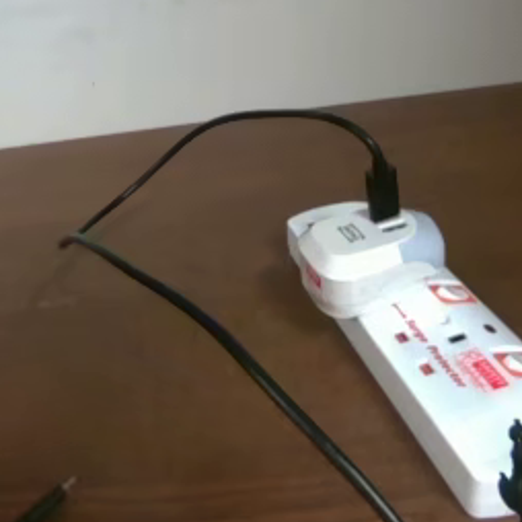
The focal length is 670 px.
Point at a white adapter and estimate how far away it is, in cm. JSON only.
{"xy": [467, 381], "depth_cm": 28.4}
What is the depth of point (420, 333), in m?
0.312
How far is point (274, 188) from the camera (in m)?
0.505
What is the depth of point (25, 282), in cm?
43.8
